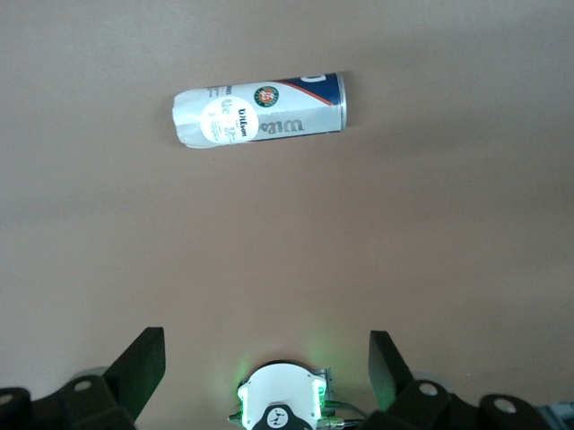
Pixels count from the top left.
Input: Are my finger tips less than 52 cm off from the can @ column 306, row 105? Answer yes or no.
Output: yes
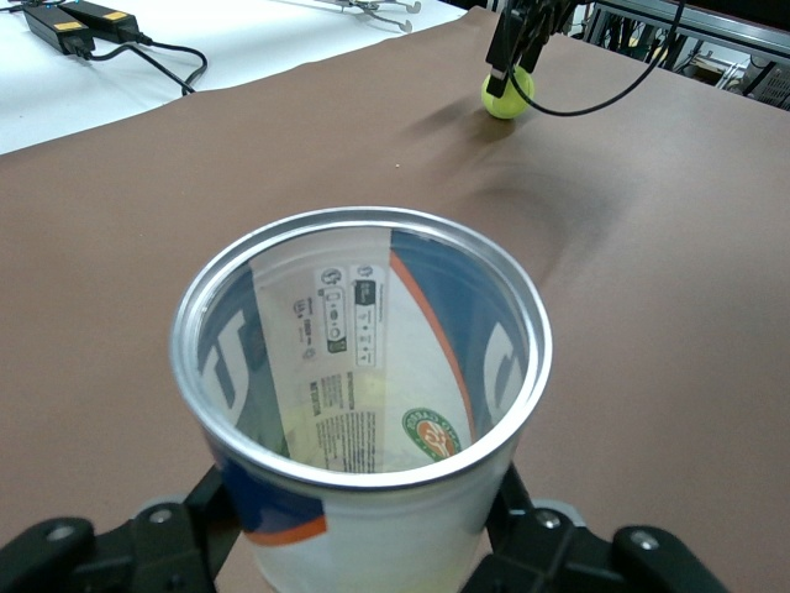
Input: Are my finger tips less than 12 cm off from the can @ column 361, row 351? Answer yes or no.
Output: yes
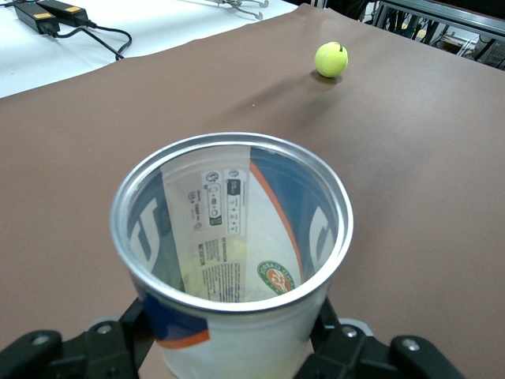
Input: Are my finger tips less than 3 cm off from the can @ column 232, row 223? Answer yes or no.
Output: no
